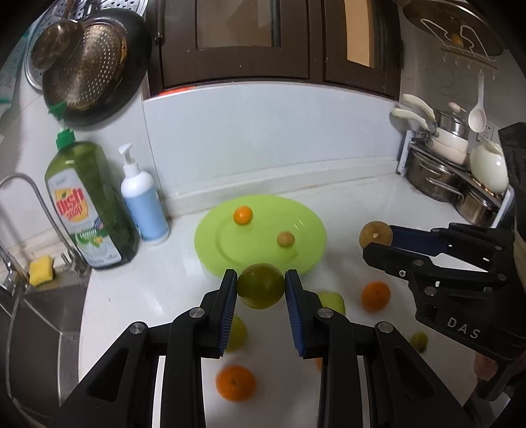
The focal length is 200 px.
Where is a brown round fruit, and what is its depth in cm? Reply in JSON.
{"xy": [378, 232], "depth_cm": 13.5}
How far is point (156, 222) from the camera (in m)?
0.317
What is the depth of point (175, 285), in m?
0.274
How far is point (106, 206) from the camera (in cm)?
23.8
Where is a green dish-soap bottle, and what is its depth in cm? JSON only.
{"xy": [90, 208], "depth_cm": 21.6}
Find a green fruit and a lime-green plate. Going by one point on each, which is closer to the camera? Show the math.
Green fruit: at (260, 284), depth ≈ 10.8 cm
Lime-green plate: at (225, 244), depth ≈ 33.2 cm
Depths: 10.8 < 33.2
Closer to the camera: green fruit
